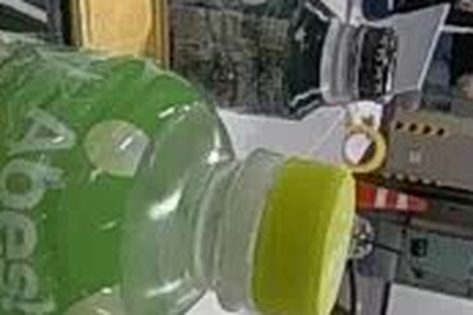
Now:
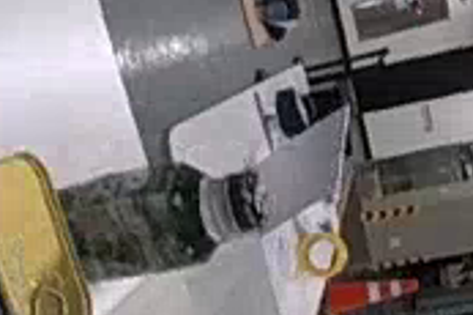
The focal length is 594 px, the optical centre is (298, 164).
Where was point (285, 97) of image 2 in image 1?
out of view
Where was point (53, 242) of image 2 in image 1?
[146, 24]
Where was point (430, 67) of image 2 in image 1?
out of view
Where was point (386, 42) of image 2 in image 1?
out of view
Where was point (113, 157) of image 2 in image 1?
out of view
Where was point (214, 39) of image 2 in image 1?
out of view
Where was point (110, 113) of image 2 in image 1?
out of view
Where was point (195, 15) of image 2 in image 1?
out of view
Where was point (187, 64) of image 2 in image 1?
out of view
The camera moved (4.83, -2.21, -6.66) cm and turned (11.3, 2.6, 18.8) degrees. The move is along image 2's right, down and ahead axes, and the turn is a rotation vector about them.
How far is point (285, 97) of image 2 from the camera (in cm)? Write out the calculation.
Match in image 1: out of view, so can't triangulate
Depth by eye ≈ 154.9 cm
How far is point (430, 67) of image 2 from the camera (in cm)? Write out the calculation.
Match in image 1: out of view, so can't triangulate
Depth by eye ≈ 1091.2 cm
